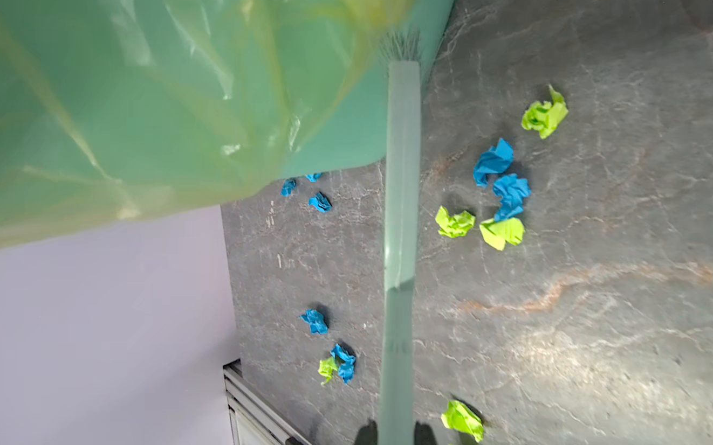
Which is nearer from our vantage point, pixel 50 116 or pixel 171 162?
pixel 50 116

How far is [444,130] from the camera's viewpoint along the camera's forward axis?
259mm

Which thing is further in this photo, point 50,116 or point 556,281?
point 556,281

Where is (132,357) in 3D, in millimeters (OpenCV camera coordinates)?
(-349, 202, 602)

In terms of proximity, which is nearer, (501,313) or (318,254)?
(501,313)

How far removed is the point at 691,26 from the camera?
152 millimetres

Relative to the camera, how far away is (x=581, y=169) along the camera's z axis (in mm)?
193

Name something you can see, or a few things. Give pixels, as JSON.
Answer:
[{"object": "pale green brush", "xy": [401, 208]}]

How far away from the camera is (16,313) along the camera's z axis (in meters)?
0.514

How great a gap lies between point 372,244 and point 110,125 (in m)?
0.230

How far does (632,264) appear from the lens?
0.589 feet

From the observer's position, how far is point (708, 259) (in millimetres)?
155

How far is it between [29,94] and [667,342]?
0.911ft

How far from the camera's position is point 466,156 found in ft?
0.813

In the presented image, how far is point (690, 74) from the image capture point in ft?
0.505

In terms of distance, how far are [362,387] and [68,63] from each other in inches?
13.66

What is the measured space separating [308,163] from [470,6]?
5.48 inches

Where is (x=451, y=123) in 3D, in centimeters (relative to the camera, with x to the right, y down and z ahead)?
(6.8, -6.5, 25.3)
